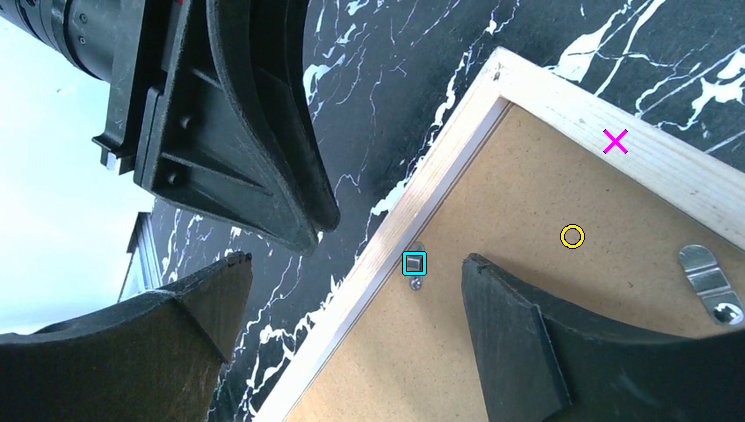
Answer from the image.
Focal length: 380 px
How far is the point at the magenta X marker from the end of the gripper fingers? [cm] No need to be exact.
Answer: Close to 10 cm.
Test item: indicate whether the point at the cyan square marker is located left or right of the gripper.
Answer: Looks like right.
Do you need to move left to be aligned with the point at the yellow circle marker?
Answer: no
